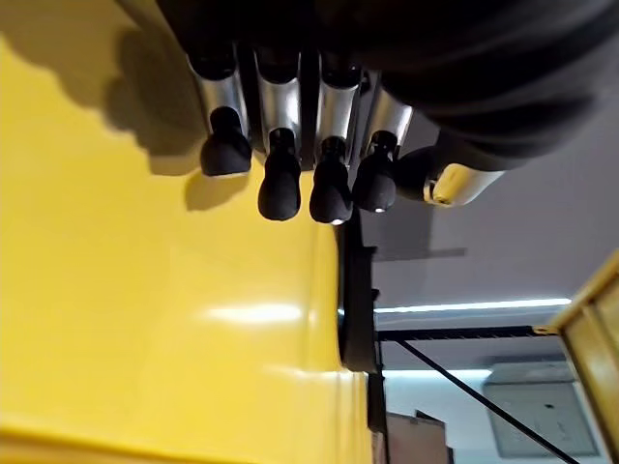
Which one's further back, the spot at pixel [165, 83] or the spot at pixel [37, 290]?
the spot at pixel [165, 83]

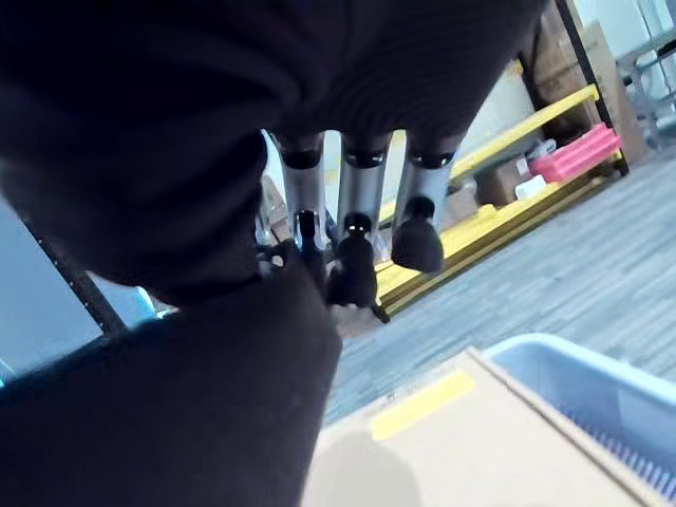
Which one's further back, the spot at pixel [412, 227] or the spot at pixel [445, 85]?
the spot at pixel [412, 227]

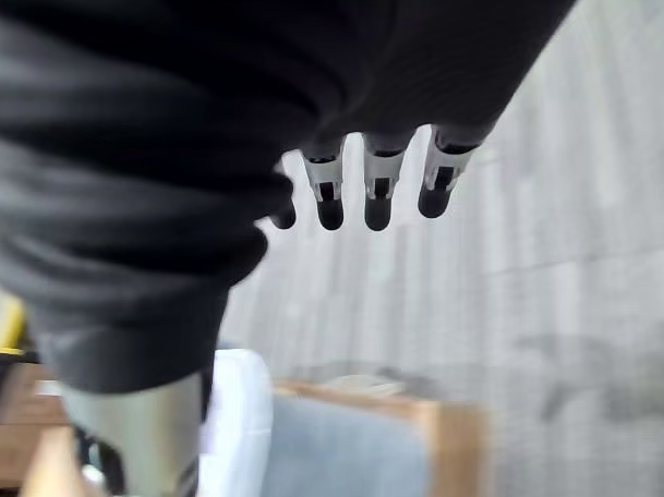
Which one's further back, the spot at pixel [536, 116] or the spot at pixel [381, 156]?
the spot at pixel [536, 116]

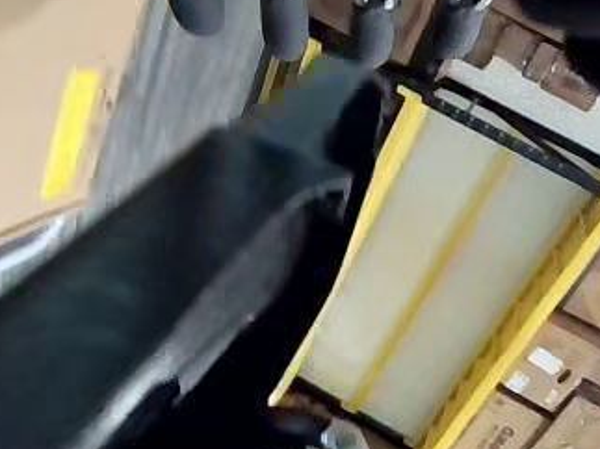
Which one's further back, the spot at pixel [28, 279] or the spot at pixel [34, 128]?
the spot at pixel [34, 128]

